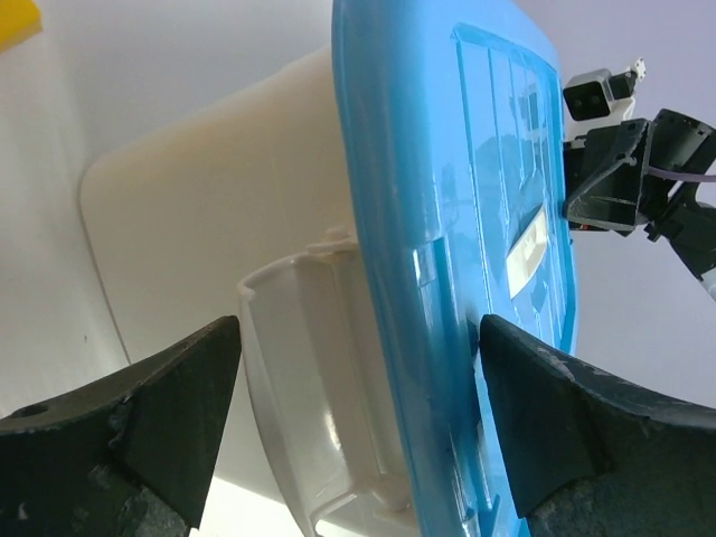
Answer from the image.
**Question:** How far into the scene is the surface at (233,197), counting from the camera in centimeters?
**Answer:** Roughly 15 cm from the viewpoint.

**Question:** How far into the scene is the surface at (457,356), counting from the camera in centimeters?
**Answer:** Roughly 12 cm from the viewpoint.

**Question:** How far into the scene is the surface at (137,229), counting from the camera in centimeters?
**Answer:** Roughly 19 cm from the viewpoint.

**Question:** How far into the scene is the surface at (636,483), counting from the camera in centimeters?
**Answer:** Roughly 6 cm from the viewpoint.

